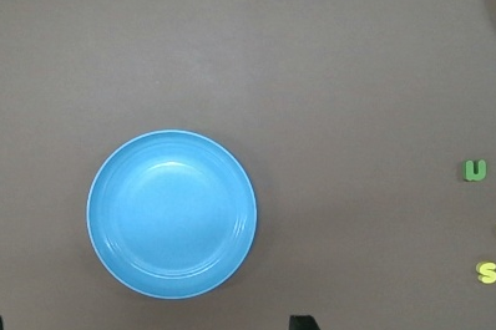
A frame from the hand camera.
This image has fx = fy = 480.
1. Could you estimate how far the blue plate located at (x=170, y=209) is from the fingertips of the gripper? Round it.
about 41 cm
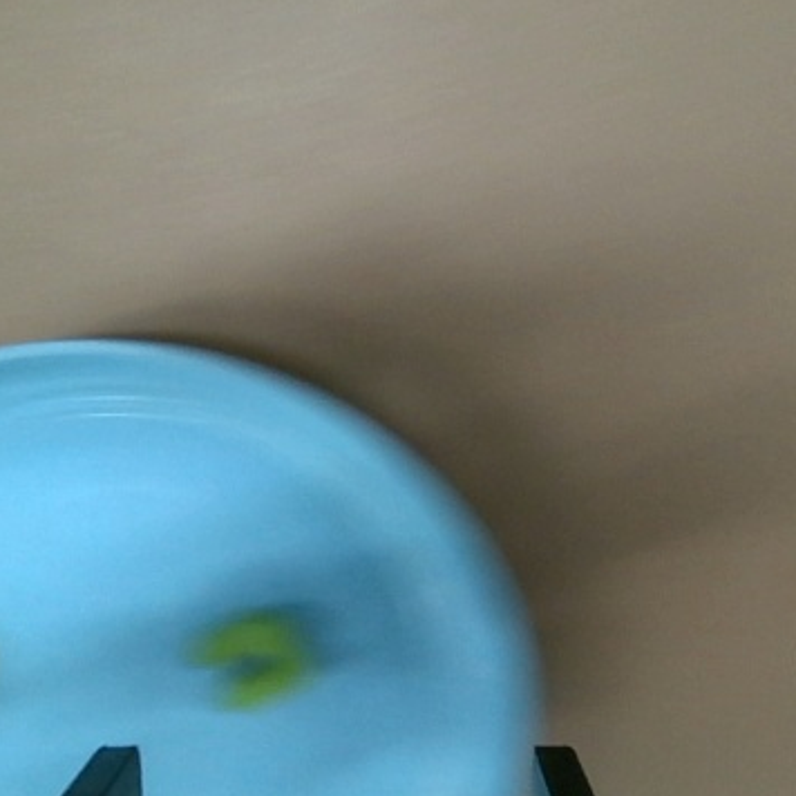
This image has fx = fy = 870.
2. Could you estimate how far the blue plate located at (x=99, y=508) is from the fingertips of the gripper? Round it.
about 9 cm
